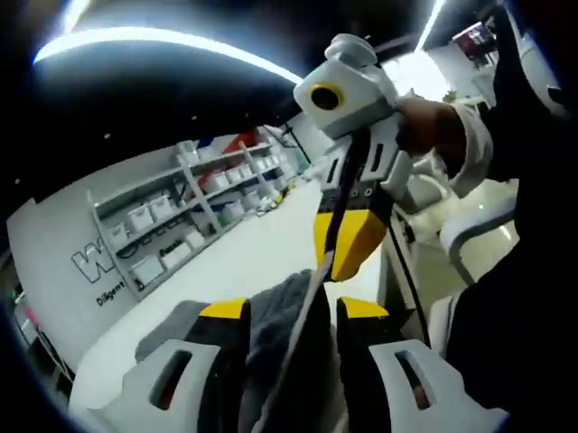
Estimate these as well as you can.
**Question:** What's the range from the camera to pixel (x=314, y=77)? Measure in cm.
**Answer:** 11.7

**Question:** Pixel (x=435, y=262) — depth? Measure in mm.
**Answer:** 928

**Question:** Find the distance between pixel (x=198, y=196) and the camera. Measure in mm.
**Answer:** 2485

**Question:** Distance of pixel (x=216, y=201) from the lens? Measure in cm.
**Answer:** 354.9

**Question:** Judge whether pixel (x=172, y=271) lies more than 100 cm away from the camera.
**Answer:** yes

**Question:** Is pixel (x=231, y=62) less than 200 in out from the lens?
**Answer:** yes

